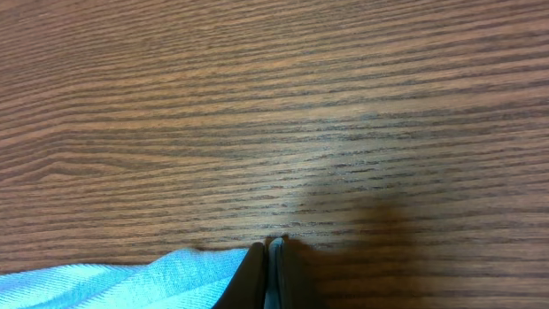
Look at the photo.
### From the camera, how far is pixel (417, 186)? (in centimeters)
It's about 9.6cm away.

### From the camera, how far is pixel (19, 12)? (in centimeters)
It's about 15.4cm away.

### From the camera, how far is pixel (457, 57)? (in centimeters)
It's about 10.2cm away.

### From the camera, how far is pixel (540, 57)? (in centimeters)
It's about 9.7cm away.

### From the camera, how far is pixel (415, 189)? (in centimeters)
It's about 9.6cm away.

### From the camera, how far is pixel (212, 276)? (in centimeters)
It's about 10.2cm away.

